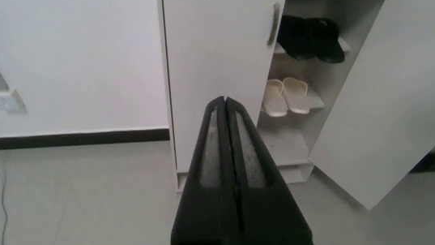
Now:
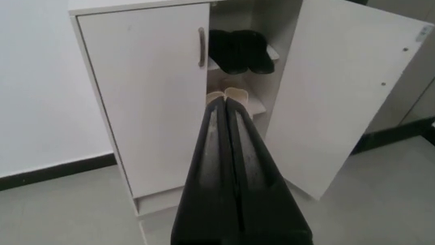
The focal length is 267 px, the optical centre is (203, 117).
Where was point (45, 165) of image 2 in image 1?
[101, 129]
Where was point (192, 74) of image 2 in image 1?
[257, 55]
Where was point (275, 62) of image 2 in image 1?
[345, 53]
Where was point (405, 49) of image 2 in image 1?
out of view
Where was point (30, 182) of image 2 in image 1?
[86, 144]
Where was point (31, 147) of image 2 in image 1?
[92, 110]
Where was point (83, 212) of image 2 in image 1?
[129, 178]
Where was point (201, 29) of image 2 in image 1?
[276, 5]
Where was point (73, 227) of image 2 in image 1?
[118, 191]
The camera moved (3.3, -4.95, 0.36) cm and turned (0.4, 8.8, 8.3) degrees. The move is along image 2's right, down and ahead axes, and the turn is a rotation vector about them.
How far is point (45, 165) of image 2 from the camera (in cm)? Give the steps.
Same point in image 1: (101, 129)
Lens distortion: small
Without the rotation = (101, 129) rotated by (-0.4, -8.8, -8.3) degrees = (54, 151)
Shift in y = 151 - 165 = -14 px
Pixels from centre = 151 - 117 = 34 px
Depth = (focal length * move down - pixels from centre * move ahead) / shift = (267 * (-4.95) - 34 * 0.36) / (-14) = (-1321.65 - 12.24) / (-14) = -1333.89 / (-14) = 95.3 cm
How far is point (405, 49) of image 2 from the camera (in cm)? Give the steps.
Same point in image 1: out of view, so can't triangulate
Depth by eye: about 47.4 cm
